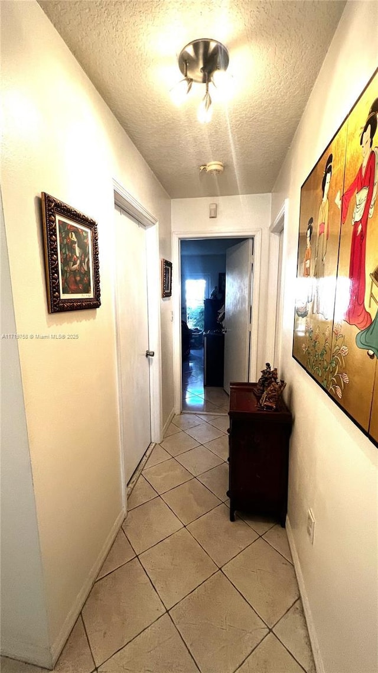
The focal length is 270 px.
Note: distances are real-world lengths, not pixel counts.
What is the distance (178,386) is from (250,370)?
0.85m

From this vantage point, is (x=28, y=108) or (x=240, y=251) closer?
(x=28, y=108)

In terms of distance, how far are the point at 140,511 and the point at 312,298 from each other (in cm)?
166

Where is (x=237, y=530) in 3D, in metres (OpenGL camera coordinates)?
(0.29, -1.16, -1.60)

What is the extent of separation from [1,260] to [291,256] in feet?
4.81

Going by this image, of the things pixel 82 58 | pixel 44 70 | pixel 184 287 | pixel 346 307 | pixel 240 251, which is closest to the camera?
pixel 346 307

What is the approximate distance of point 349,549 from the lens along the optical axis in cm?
77

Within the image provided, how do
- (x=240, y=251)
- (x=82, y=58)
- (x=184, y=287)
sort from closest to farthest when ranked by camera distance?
(x=82, y=58) < (x=240, y=251) < (x=184, y=287)

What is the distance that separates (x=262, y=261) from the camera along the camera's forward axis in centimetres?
264

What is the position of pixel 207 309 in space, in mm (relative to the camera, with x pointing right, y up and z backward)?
(314, 464, -4488)

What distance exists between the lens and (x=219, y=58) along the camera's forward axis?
3.44 ft

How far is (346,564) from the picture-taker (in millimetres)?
786

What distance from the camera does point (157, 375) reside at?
7.84 ft

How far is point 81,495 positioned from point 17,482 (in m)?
0.37

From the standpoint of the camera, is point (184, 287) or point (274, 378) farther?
point (184, 287)

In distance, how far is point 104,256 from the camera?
4.47 feet

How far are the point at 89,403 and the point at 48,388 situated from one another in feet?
1.03

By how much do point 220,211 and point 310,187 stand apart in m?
1.62

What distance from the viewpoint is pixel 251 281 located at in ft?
8.98

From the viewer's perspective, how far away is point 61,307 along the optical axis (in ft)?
3.22

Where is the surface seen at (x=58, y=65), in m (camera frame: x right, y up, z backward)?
(-0.48, 0.99, -0.97)

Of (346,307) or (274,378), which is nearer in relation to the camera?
(346,307)

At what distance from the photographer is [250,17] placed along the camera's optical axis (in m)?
0.93
